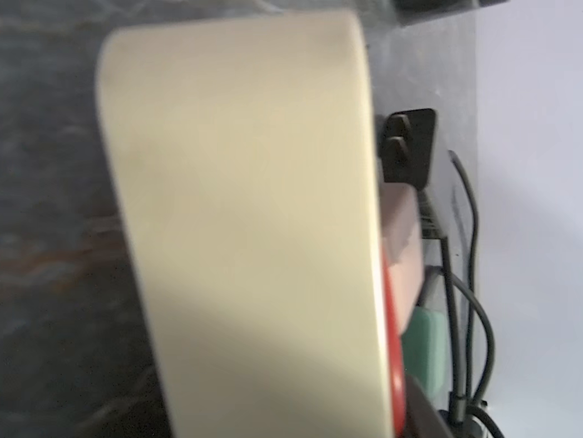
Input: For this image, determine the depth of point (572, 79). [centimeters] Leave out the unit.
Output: 48.3
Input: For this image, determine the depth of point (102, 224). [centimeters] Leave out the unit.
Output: 7.1
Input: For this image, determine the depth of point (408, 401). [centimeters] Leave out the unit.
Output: 8.5
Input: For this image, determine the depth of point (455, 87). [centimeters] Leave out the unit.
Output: 36.4
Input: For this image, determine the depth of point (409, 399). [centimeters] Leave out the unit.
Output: 8.5
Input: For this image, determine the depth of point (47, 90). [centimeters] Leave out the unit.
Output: 6.3
